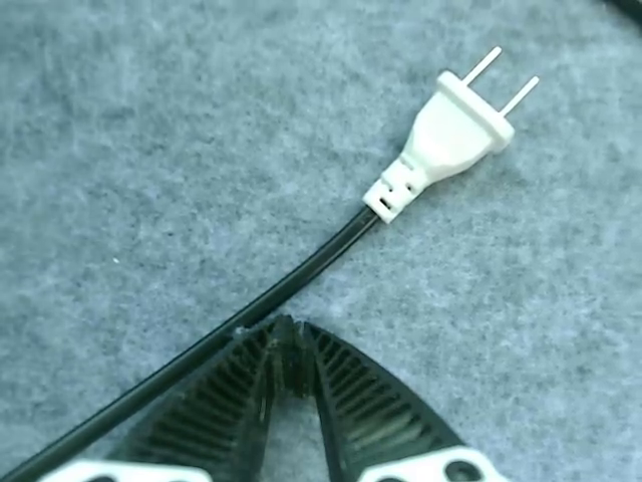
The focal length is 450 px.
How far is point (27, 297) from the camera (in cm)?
12.4
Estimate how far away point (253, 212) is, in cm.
12.8
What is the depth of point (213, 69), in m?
0.131
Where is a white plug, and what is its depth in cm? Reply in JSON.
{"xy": [457, 128], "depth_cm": 11.8}
